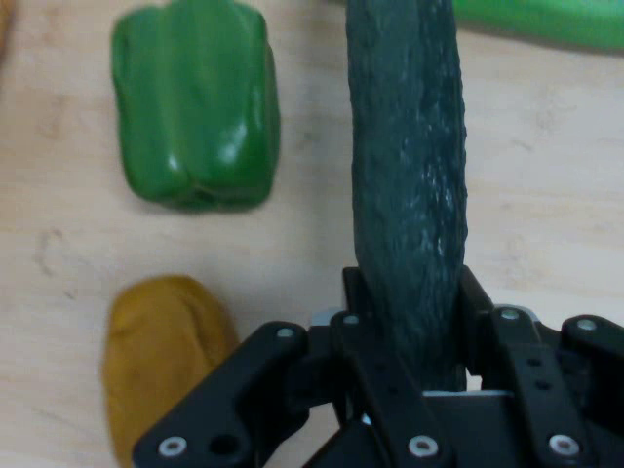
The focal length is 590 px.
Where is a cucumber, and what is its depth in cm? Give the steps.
Location: (408, 175)
Opposite edges: (353, 196), (466, 192)
Apparent size = sqrt((466 - 353)^2 + (196 - 192)^2) = 113 px
Physical size ≈ 3.4 cm
Distance = focal length * physical size / apparent size = 590 * 3.4 / 113 = 17.8 cm
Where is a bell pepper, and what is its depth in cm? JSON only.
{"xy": [193, 67], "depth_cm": 24.0}
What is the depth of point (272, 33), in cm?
31.7
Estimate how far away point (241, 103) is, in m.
0.237
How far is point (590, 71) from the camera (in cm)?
29.5
